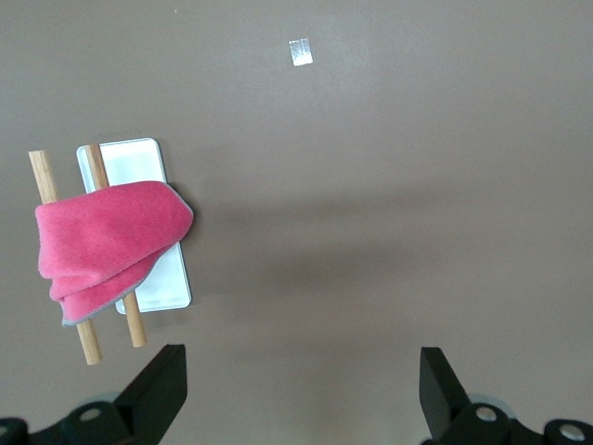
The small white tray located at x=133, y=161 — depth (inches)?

~20.6 in

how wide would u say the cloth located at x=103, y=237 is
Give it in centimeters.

~11.5 cm

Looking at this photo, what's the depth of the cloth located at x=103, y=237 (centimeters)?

~41.9 cm

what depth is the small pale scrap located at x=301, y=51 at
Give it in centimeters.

~49.9 cm

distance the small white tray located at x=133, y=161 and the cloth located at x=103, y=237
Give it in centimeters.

~14.1 cm

